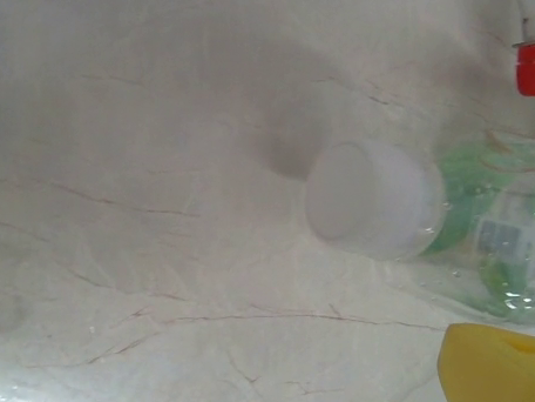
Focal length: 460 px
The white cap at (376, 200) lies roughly 2.2 in from the fingertips.
